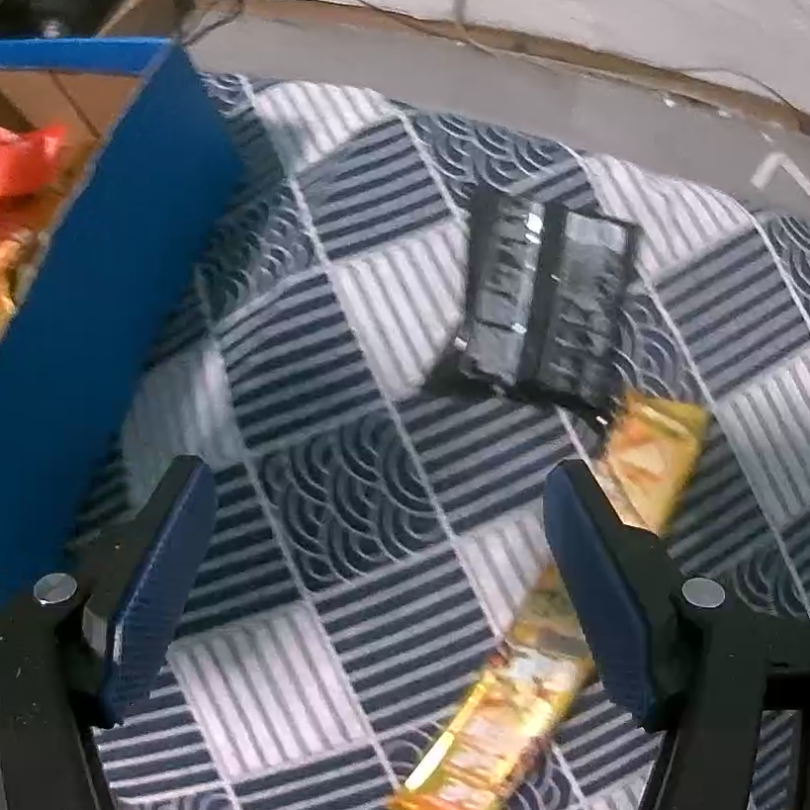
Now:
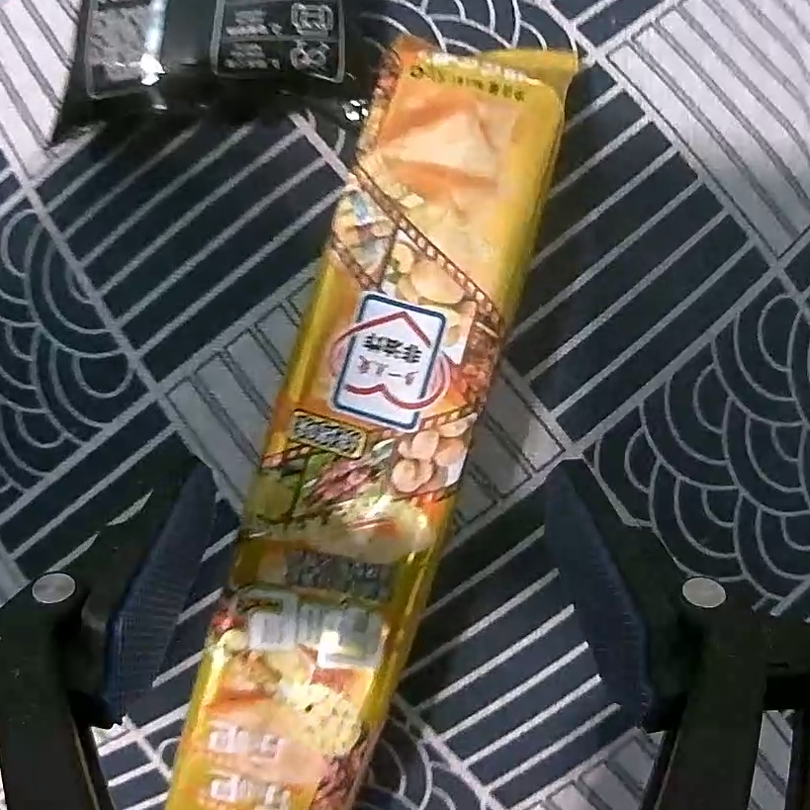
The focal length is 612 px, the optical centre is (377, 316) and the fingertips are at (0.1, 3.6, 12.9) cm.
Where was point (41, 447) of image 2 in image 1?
[365, 558]
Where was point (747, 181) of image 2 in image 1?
[771, 485]
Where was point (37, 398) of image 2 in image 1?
[370, 528]
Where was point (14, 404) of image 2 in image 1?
[352, 528]
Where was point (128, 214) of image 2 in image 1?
[455, 438]
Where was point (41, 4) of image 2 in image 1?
[405, 273]
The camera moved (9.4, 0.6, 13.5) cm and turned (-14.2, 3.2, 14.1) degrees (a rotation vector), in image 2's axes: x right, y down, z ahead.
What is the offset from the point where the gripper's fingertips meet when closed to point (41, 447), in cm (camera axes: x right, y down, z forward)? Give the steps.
Match in image 1: (365, 558)
Lens distortion: too large to triangulate
Estimated depth ~ 15.1 cm
Right of the camera ~ -9.5 cm
Down from the camera ~ 3.7 cm
From the fingertips = (right, down, depth) - fingertips = (-9.5, 3.7, 15.1) - (0.1, 3.6, 12.9) = (-9.6, 0.1, 2.2) cm
Is that point where the fingertips would close? no
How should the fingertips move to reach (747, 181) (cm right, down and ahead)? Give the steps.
Match in image 1: (771, 485)
Lens distortion: too large to triangulate
Estimated depth ~ 13.6 cm
Right of the camera ~ 9.7 cm
Down from the camera ~ -3.5 cm
From the fingertips = (right, down, depth) - fingertips = (9.7, -3.5, 13.6) - (0.1, 3.6, 12.9) = (9.6, -7.1, 0.7) cm
Is that point where the fingertips would close? no
